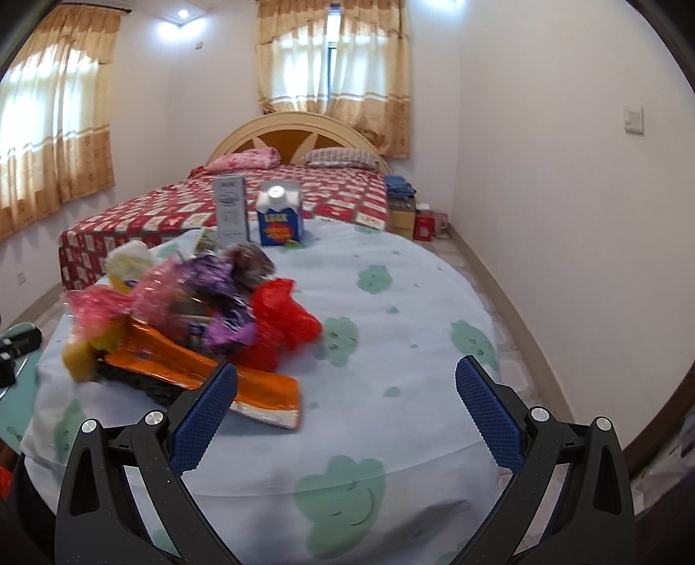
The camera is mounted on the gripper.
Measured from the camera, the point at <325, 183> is 48 in away.
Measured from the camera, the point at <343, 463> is 5 in away.
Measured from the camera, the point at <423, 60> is 71 in away.
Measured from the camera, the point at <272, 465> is 5 in away.
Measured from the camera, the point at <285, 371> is 8 in away.
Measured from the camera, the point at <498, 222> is 58 in away.
